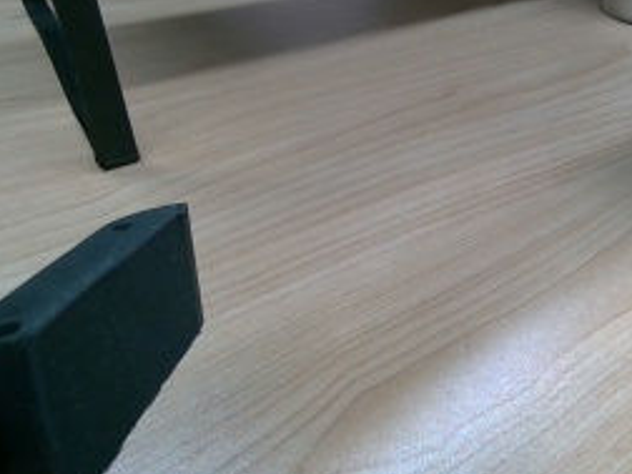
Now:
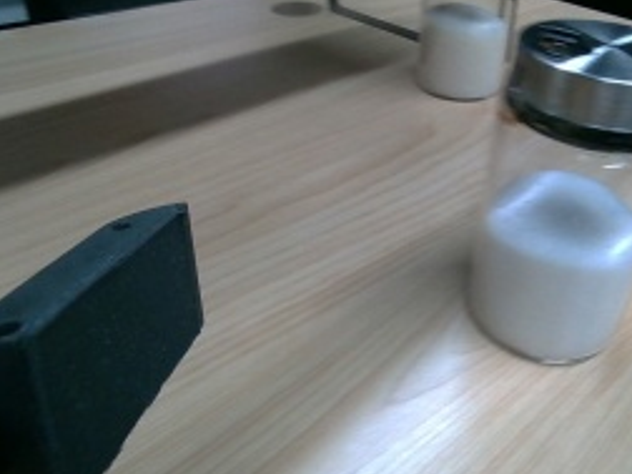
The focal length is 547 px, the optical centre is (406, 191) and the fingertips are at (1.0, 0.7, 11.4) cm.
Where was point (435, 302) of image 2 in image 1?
out of view
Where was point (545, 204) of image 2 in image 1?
out of view
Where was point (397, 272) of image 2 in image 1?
[627, 159]
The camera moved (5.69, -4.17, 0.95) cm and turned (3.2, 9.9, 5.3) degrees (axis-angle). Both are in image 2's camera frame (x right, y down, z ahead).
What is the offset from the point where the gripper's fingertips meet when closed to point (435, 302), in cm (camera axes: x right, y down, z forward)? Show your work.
In image 1: out of view, so can't triangulate
Estimated depth ≈ 24.2 cm
Right of the camera = (x − centre x) × depth ÷ focal length = (435 − 406) × 24.2 ÷ 547 = 1.3 cm
Down from the camera = (y − centre y) × depth ÷ focal length = (302 − 191) × 24.2 ÷ 547 = 4.9 cm
From the fingertips = (right, down, depth) − fingertips = (1.3, 4.9, 24.2) − (1.0, 0.7, 11.4) = (0.3, 4.2, 12.8) cm
Between the fingers? no
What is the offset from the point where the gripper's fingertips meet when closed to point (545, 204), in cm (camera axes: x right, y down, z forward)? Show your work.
In image 1: out of view, so can't triangulate
Estimated depth ≈ 19.1 cm
Right of the camera = (x − centre x) × depth ÷ focal length = (545 − 406) × 19.1 ÷ 547 = 4.9 cm
Down from the camera = (y − centre y) × depth ÷ focal length = (204 − 191) × 19.1 ÷ 547 = 0.5 cm
From the fingertips = (right, down, depth) − fingertips = (4.9, 0.5, 19.1) − (1.0, 0.7, 11.4) = (3.9, -0.2, 7.7) cm
Between the fingers? no
